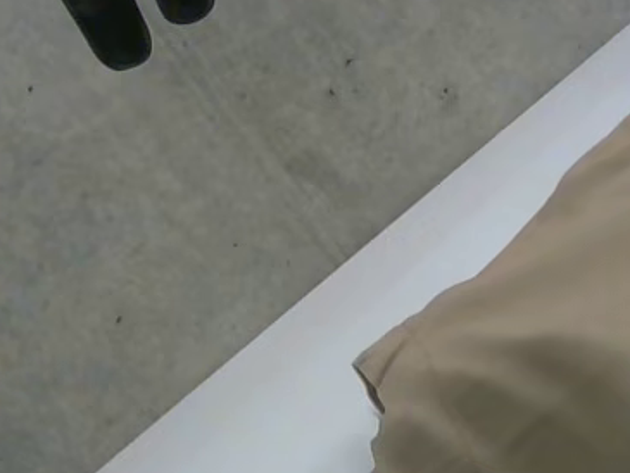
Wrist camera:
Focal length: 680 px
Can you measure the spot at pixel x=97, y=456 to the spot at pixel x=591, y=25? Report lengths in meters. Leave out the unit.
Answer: 0.73
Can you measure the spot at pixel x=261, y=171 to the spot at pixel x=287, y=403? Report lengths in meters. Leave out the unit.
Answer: 0.28
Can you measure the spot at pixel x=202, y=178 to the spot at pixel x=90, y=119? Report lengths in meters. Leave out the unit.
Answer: 0.12
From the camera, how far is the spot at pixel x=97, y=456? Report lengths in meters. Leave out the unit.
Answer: 0.67
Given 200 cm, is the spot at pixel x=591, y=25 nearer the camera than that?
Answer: Yes.
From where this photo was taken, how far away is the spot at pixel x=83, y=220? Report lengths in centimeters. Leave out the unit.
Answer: 66
